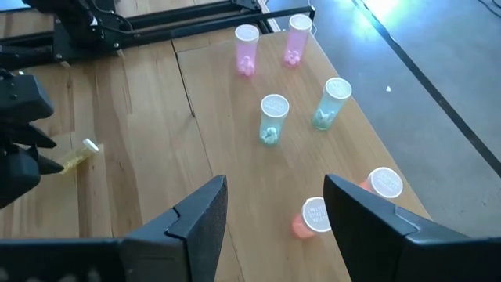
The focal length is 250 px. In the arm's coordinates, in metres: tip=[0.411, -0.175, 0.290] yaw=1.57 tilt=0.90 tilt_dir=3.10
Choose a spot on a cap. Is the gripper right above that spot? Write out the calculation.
Cap: pixel (314, 211)
Spot straight below the gripper: (259, 242)
Offset right in the picture ~ 0.037 m
Offset up in the picture ~ 0.013 m
Picture right, in the arm's axes = (cos(yaw), sin(yaw)) = (cos(1.57), sin(1.57)) = (0.001, 1.000)
Picture up, in the arm's axes = (-sin(yaw), cos(yaw)) = (-1.000, 0.001)
Move = offset right * picture right + offset up * picture up = 0.037 * (0.001, 1.000) + 0.013 * (-1.000, 0.001) = (-0.013, 0.037) m
Goal = tip + move = (0.411, -0.175) + (-0.013, 0.037) = (0.398, -0.138) m
Length of the move = sqrt((-0.013)**2 + 0.037**2) = 0.039 m
Lined up (within 0.02 m)? 0.039 >= 0.02, so no
